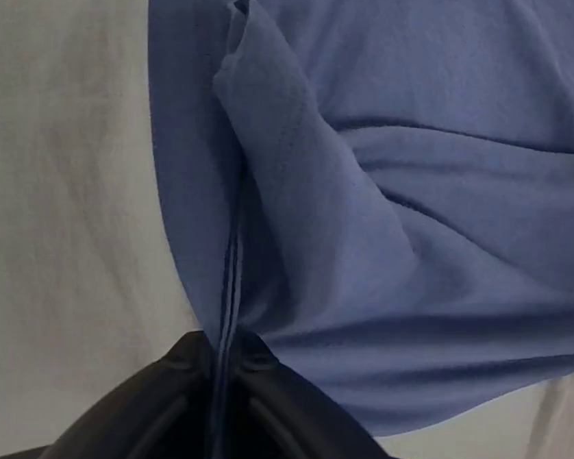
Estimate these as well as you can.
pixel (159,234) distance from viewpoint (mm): 128
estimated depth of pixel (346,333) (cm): 12.7
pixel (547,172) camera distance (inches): 6.3
